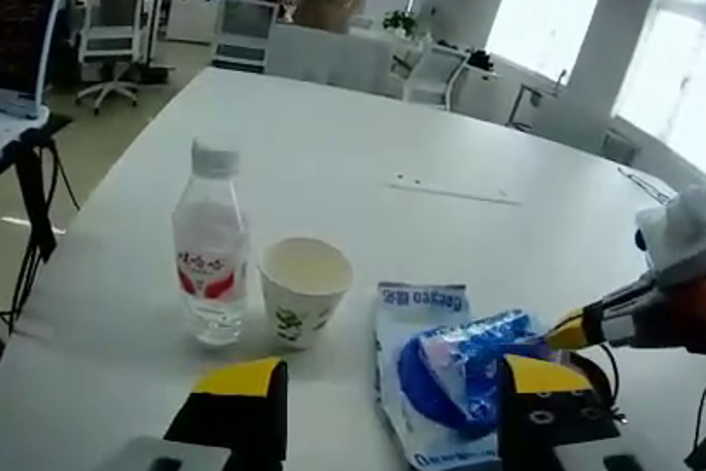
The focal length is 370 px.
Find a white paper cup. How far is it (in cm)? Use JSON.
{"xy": [307, 274], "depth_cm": 29.7}
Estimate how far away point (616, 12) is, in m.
2.496
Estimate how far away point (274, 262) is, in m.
0.282
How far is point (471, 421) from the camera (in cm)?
25.7
